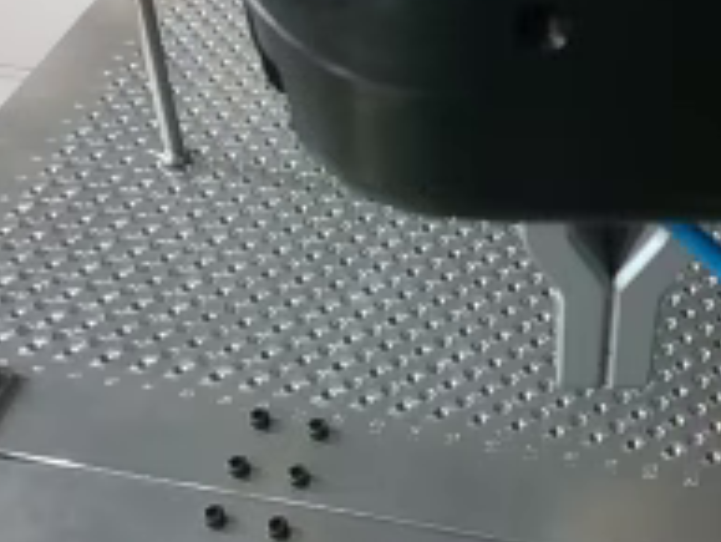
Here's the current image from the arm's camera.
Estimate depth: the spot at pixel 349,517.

0.538 meters

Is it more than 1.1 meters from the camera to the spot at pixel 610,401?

no

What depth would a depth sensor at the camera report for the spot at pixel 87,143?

0.763 meters

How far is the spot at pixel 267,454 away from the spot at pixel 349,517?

0.057 meters

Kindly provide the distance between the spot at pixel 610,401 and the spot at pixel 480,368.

0.072 meters

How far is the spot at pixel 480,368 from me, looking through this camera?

0.602 meters

